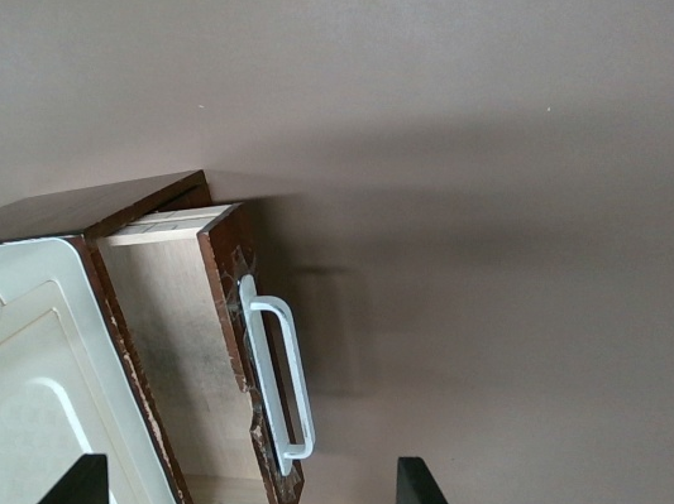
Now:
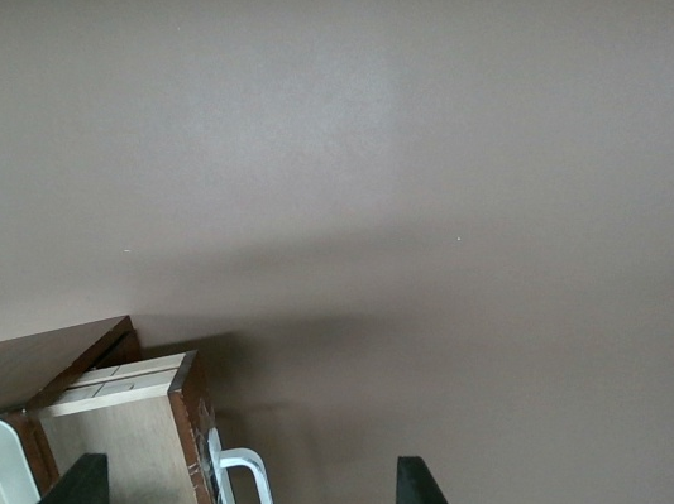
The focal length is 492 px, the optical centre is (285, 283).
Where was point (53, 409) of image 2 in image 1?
[111, 239]
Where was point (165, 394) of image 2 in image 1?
[195, 235]
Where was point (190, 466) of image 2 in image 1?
[216, 301]
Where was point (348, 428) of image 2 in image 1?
[402, 301]
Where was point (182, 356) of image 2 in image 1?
[227, 207]
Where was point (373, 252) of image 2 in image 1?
[447, 118]
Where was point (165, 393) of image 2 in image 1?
[195, 234]
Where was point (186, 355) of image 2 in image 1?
[231, 206]
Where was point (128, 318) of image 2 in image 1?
[201, 173]
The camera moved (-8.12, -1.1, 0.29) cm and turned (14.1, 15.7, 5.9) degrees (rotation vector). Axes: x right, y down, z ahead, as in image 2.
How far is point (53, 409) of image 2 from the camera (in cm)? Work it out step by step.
Match in image 1: (111, 239)
Lens distortion: small
Corrected for the turn = (111, 239) rotated by (-14.1, -15.7, -5.9) degrees = (-64, 393)
Shift in x = -64 - 53 = -117 px
Pixels from centre = -64 - 285 = -349 px
Depth = (focal length * move right - pixels from centre * move ahead) / shift = (492 * (-8.12) - (-349) * 0.29) / (-117) = (-3995.04 - (-101.21)) / (-117) = -3893.83 / (-117) = 33.3 cm
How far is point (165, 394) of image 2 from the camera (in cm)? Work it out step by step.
Match in image 1: (195, 235)
Lens distortion: small
Corrected for the turn = (195, 235) rotated by (-14.1, -15.7, -5.9) degrees = (44, 377)
Shift in x = 44 - 165 = -121 px
Pixels from centre = 44 - 285 = -241 px
Depth = (focal length * move right - pixels from centre * move ahead) / shift = (492 * (-8.12) - (-241) * 0.29) / (-121) = (-3995.04 - (-69.89)) / (-121) = -3925.15 / (-121) = 32.4 cm
